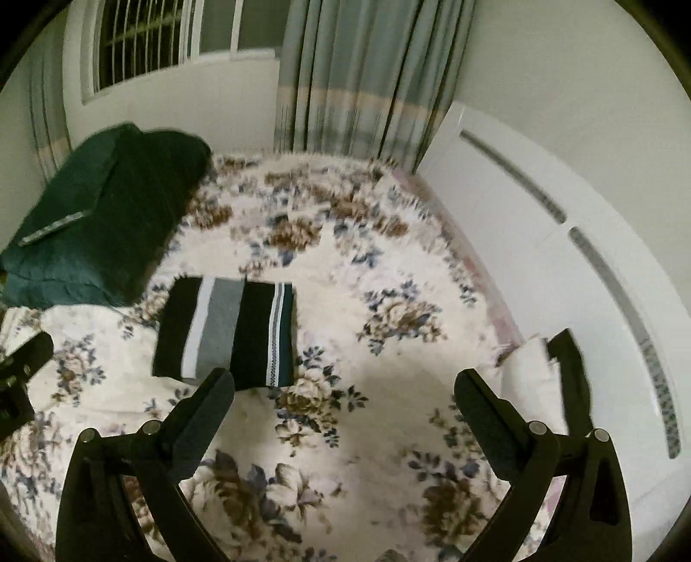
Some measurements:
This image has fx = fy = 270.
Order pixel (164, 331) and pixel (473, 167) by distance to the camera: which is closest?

Pixel (164, 331) is nearer.

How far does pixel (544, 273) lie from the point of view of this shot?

55.7 cm.

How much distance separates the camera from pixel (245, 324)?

It's 46.6 cm away.

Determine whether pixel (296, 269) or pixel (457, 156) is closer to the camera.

Pixel (296, 269) is closest.

